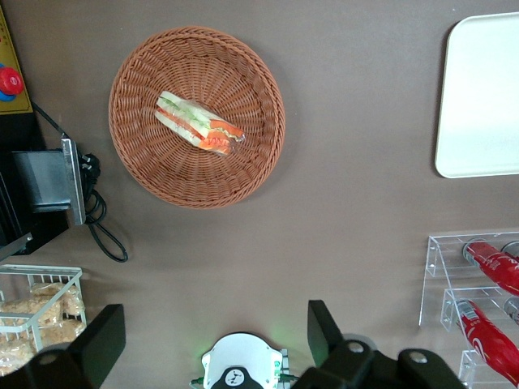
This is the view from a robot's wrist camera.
Give me the width of the round reddish-brown basket, please. 291mm
How wide is the sandwich, for grasping purposes? 53mm
What's nearer the camera in this picture, the sandwich or the cream tray? the sandwich
Work out how long the sandwich is. 144mm
